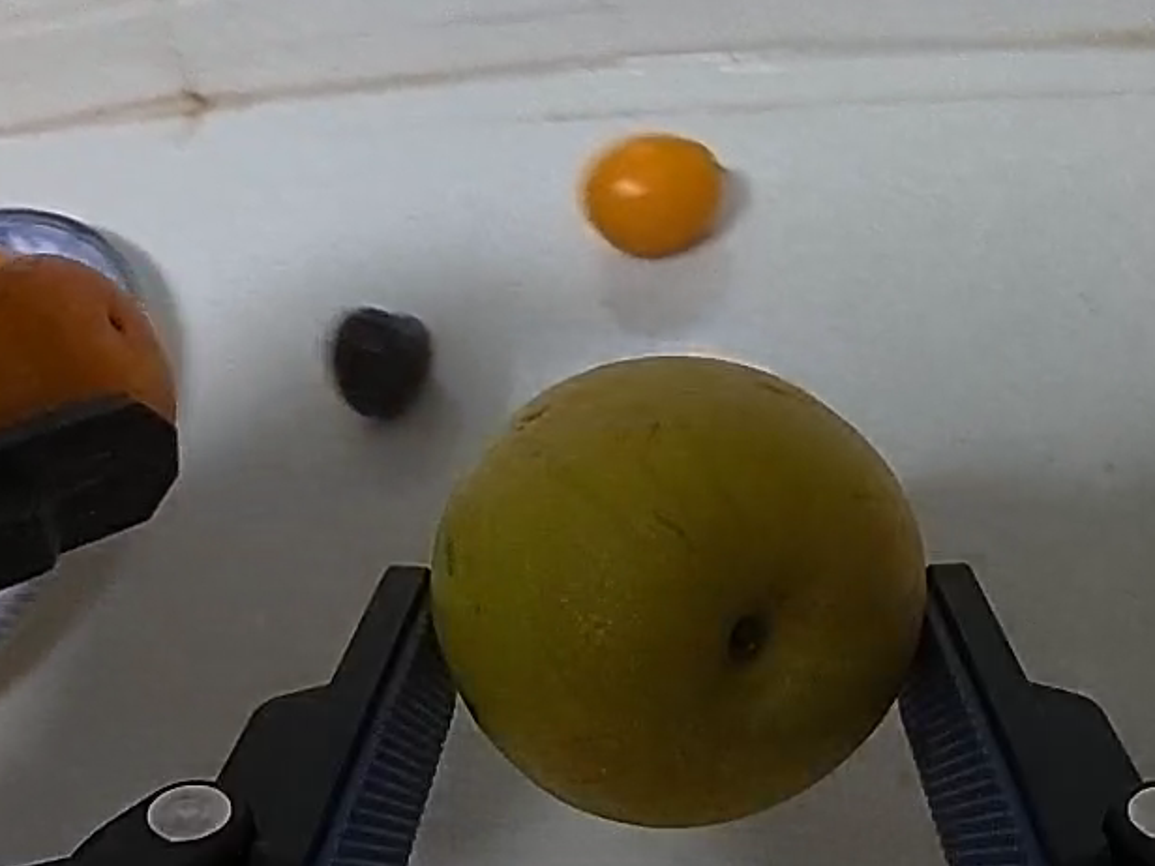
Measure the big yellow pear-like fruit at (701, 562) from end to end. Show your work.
Physical size ≈ 4.5 cm
Edge pixels: (523, 771), (832, 411)
Size in the image = sqrt((832 - 523)^2 + (771 - 411)^2) = 474 px
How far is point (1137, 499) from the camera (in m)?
0.231
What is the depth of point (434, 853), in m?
0.191
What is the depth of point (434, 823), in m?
0.196
